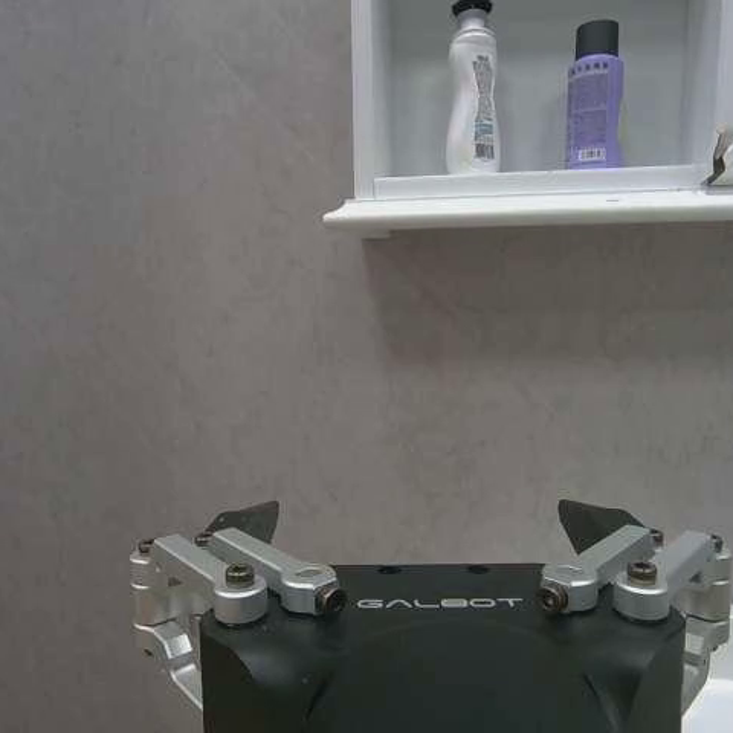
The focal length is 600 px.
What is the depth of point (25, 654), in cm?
75.0
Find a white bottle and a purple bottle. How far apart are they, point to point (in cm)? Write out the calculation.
White bottle: at (474, 90), depth ≈ 48.8 cm
Purple bottle: at (596, 95), depth ≈ 47.0 cm
Gap across the image ≈ 9.5 cm
Depth gap = 48.8 - 47.0 = 1.8 cm
Straight-line distance = √(gap across the image² + depth gap²) = √(9.5² + 1.8²) = 9.7 cm
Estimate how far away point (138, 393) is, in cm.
66.8
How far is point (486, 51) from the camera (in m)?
0.485
